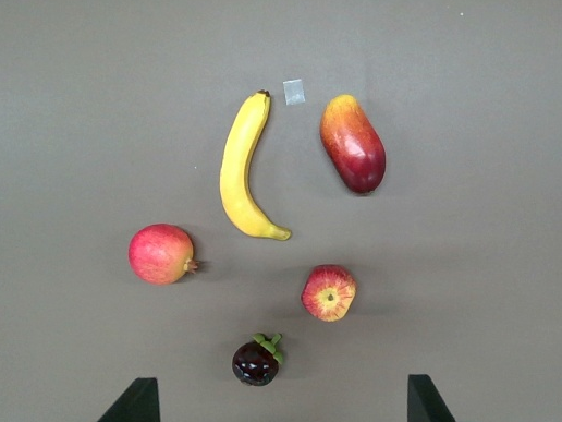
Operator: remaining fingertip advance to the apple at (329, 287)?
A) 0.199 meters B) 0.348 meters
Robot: B) 0.348 meters
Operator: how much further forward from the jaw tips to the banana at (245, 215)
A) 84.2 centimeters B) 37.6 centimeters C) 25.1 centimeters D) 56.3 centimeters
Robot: B) 37.6 centimeters
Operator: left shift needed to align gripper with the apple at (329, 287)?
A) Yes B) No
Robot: B) No
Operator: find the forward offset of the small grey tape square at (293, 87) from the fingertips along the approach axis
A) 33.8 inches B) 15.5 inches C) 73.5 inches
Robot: B) 15.5 inches
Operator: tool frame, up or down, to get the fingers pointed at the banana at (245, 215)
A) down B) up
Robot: B) up
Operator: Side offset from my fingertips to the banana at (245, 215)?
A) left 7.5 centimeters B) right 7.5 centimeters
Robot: A) left 7.5 centimeters
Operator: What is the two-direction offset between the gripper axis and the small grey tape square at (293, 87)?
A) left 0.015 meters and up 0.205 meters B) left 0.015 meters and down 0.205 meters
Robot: A) left 0.015 meters and up 0.205 meters
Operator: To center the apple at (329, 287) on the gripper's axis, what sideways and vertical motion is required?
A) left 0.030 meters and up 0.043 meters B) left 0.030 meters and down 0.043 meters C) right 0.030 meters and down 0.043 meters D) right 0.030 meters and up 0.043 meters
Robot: C) right 0.030 meters and down 0.043 meters
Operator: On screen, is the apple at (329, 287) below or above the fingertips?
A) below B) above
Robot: B) above
